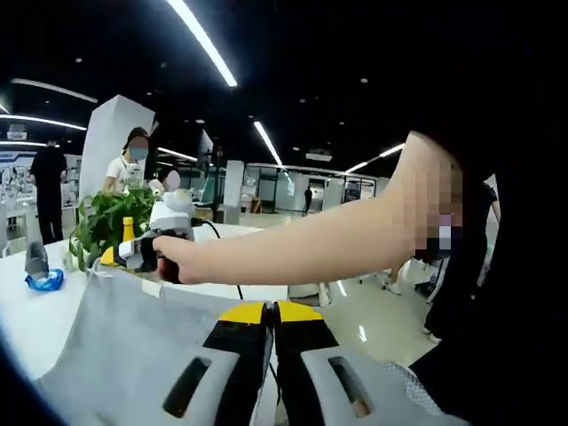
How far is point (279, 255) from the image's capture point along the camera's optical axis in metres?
0.189

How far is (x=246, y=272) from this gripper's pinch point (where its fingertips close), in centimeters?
7.7

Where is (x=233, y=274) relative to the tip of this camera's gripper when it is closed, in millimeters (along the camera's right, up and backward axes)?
(-45, -15, -72)

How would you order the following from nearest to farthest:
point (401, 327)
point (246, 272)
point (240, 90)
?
point (246, 272), point (401, 327), point (240, 90)

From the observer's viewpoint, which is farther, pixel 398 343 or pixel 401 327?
pixel 401 327

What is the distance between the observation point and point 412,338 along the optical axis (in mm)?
1146

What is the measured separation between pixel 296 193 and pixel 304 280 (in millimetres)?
4888

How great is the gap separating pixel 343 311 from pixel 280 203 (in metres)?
3.694

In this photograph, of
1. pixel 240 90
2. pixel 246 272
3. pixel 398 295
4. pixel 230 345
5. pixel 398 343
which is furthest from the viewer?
pixel 240 90

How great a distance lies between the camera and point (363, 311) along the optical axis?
1.646 meters

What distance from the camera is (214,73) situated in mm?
2132

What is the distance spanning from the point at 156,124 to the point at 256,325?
14.991ft

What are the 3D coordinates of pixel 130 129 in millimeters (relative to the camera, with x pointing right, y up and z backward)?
(-2602, 1540, -2322)

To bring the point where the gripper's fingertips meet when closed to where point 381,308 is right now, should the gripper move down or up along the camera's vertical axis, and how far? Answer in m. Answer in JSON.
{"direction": "down", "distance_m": 1.003}

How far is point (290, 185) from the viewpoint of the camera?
5.015 metres

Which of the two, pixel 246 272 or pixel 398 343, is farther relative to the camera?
pixel 398 343

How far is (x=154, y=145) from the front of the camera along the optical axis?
3.328 metres

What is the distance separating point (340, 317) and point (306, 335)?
6.105ft

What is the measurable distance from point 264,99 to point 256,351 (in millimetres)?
3550

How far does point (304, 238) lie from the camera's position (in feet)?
0.614

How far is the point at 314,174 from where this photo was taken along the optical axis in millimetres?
4951

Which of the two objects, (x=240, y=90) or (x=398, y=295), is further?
(x=240, y=90)

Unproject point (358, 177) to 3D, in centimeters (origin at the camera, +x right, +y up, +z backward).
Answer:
(230.7, 106.3, -489.9)

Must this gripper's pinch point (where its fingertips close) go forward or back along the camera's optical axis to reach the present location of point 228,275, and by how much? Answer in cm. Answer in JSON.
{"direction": "forward", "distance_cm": 7.3}

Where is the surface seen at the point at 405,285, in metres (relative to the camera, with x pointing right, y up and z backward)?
(1.913, -1.040, -2.171)

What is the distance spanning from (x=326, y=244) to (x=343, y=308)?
1916mm

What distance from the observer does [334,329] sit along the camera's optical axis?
138.3cm
